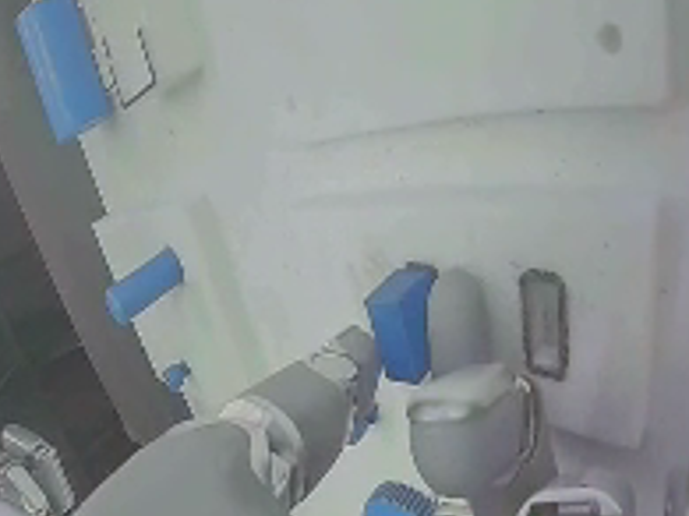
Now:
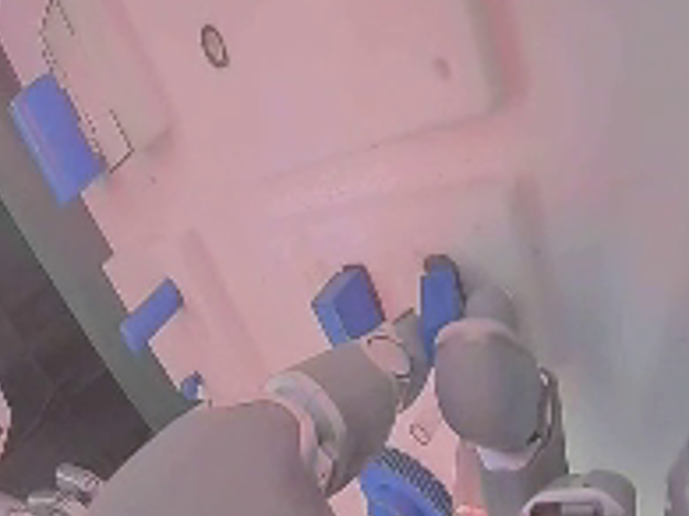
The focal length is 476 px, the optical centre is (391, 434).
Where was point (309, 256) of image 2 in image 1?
[361, 245]
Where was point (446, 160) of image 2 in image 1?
[574, 158]
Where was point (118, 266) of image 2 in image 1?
[110, 227]
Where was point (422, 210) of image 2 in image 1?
[535, 210]
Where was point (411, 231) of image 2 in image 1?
[512, 236]
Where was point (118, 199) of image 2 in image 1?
[123, 149]
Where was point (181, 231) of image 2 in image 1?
[195, 195]
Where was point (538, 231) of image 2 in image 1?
[672, 266]
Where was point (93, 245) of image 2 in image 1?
[85, 199]
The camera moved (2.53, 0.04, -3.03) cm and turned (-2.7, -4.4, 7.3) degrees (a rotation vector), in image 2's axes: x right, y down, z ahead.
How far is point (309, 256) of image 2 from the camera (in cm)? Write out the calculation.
Match in image 1: (361, 245)
Lens distortion: too large to triangulate
Depth ≈ 17.3 cm
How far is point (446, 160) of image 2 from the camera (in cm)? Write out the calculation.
Match in image 1: (574, 158)
Lens distortion: too large to triangulate
Depth ≈ 11.7 cm
